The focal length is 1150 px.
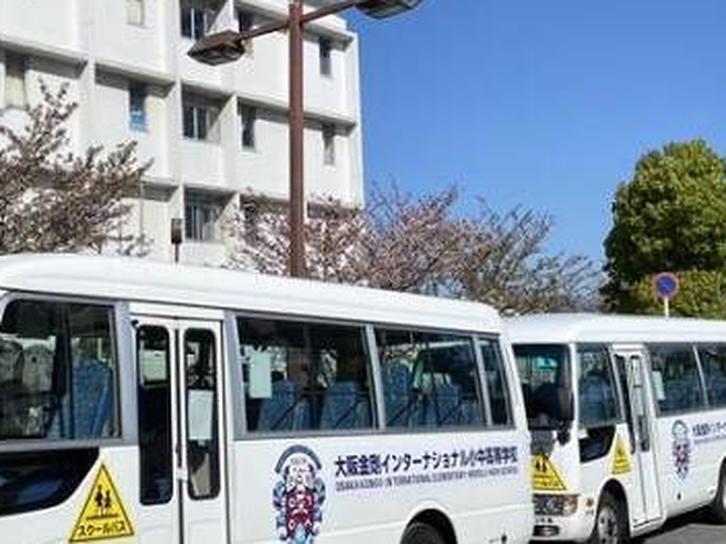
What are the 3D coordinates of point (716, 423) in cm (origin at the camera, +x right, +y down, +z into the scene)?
(409, 176, 1403)

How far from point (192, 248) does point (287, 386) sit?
27.4 metres

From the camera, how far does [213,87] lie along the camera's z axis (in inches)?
1421

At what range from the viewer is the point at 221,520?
7.15m

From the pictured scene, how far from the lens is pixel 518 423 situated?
10.2 meters

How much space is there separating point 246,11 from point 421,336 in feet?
101

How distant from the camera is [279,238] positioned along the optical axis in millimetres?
28212

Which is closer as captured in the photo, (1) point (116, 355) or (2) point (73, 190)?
(1) point (116, 355)

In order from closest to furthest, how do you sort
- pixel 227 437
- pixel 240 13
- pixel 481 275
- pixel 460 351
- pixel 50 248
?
1. pixel 227 437
2. pixel 460 351
3. pixel 50 248
4. pixel 481 275
5. pixel 240 13

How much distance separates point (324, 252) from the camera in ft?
79.6

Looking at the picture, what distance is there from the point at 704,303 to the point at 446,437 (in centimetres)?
2491

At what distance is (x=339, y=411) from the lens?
8267 millimetres

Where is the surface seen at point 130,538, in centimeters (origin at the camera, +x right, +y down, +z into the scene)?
(-132, 153, 654)

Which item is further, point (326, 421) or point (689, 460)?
point (689, 460)

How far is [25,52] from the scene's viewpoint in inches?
1177

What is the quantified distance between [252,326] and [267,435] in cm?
72

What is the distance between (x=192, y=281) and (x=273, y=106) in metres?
31.9

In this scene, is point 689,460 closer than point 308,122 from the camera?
Yes

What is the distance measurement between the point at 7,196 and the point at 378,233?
31.6ft

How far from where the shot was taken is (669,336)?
1327 cm

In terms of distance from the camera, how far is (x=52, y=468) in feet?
20.3

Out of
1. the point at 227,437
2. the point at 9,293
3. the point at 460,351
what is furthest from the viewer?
the point at 460,351

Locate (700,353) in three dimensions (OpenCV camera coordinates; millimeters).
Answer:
(3912, 944, 14044)
